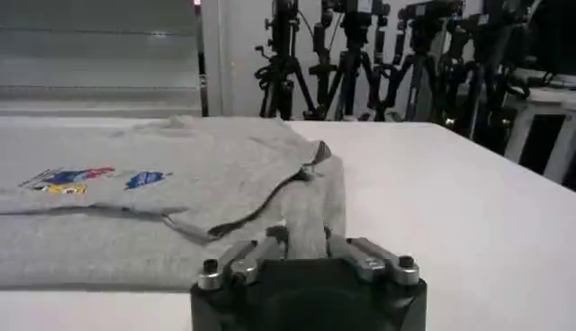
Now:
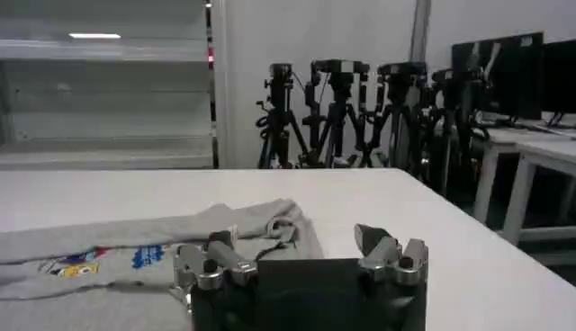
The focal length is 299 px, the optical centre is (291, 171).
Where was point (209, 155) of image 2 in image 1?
[198, 108]
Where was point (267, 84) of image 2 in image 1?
[269, 25]
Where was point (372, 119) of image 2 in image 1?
[388, 72]
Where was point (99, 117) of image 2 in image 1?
[73, 63]
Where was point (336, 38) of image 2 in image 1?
out of view
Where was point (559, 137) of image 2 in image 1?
out of view
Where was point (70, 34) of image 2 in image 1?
out of view
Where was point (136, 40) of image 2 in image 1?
out of view
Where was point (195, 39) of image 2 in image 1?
out of view
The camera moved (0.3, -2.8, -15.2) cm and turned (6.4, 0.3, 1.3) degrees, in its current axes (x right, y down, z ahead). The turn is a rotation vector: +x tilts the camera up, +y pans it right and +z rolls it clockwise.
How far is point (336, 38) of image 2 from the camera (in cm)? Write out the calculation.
Same point in image 1: out of view, so can't triangulate
Estimated depth ≈ 161.3 cm
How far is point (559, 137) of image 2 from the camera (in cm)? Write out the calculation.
Same point in image 1: out of view, so can't triangulate
Estimated depth ≈ 122.4 cm
